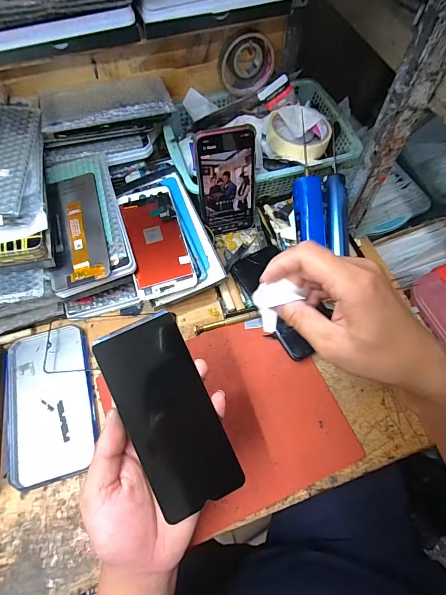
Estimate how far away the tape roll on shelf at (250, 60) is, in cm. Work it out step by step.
Endpoints: (246, 32), (246, 95)
Real span ≈ 9.4 cm
Span in the image = 95 - 32 = 63 px
Focal length ≈ 340 px
Depth = focal length * real span / span in the image = 340 * 9.4 / 63 = 50.7 cm
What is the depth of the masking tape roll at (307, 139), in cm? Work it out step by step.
Endpoints: (266, 135), (332, 135)
Real span ≈ 9.6 cm
Span in the image = 332 - 266 = 66 px
Depth = focal length * real span / span in the image = 340 * 9.6 / 66 = 49.5 cm
